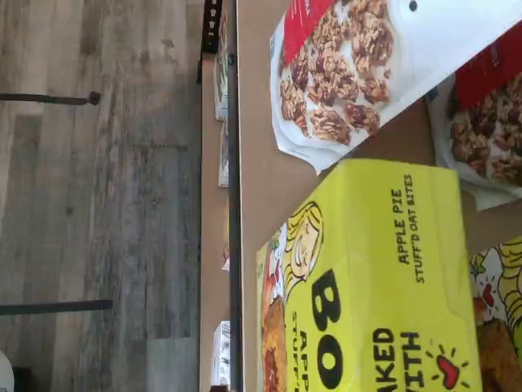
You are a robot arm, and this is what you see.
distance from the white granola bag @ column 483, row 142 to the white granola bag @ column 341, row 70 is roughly 11.9 cm
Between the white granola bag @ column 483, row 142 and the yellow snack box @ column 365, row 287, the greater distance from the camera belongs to the white granola bag.
